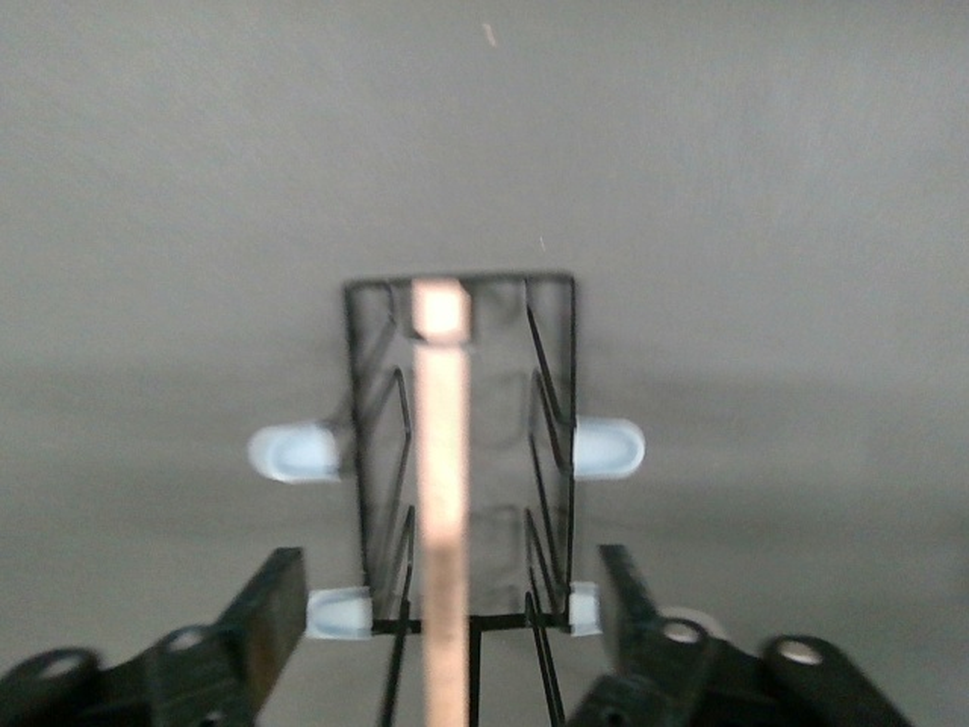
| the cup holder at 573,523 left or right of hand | Right. |
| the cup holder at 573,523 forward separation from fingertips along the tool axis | 21 cm. |
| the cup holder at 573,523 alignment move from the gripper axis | Right by 6 cm and down by 5 cm. |
